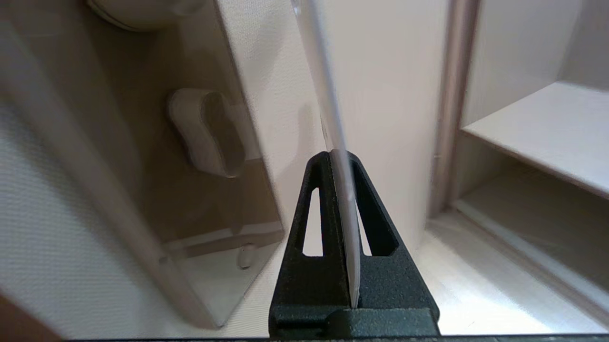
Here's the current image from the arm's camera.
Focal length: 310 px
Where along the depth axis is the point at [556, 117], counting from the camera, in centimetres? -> The depth is 92.5 centimetres.
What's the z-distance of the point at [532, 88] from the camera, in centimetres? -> Depth: 103.2 centimetres.
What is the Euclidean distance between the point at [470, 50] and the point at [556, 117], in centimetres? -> Straight line: 37.3 centimetres.
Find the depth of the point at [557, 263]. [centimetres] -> Maybe 94.6 centimetres.
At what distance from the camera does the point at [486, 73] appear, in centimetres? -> Maybe 89.6 centimetres.
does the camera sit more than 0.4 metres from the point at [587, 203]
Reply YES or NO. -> YES
